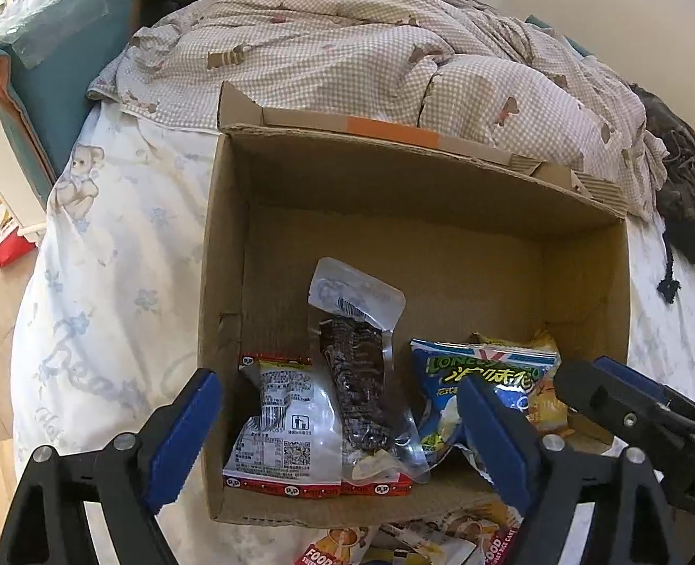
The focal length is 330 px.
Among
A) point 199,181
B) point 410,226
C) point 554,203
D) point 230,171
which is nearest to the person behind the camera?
point 230,171

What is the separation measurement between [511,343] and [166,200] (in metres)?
0.360

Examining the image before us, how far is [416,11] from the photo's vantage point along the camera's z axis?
1.257ft

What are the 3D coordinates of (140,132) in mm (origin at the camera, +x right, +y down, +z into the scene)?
(-268, -198, 332)

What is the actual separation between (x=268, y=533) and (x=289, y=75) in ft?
1.667

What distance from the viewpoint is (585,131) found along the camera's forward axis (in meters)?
0.321

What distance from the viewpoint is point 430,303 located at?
0.246 meters

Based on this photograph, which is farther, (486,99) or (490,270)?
(486,99)

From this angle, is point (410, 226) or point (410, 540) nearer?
point (410, 540)

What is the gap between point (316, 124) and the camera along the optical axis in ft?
0.962

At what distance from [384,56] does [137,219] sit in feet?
1.211

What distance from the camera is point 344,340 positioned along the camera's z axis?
193 mm

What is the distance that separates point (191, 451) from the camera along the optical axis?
0.078 m

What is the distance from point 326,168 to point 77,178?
0.354 meters

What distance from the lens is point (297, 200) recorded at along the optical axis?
0.214 metres

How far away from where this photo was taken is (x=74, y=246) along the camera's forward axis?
0.804 ft

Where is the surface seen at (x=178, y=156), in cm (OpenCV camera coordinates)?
(-19.9, -15.0, 33.1)

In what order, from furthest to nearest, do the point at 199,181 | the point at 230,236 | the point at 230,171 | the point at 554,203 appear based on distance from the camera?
the point at 199,181
the point at 554,203
the point at 230,236
the point at 230,171

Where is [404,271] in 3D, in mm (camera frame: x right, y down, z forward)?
(43, -8, 244)

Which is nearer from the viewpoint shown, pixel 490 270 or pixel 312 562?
pixel 312 562

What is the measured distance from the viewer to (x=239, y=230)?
188 mm

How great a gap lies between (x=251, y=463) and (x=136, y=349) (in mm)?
144

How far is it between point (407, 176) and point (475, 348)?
0.415 ft
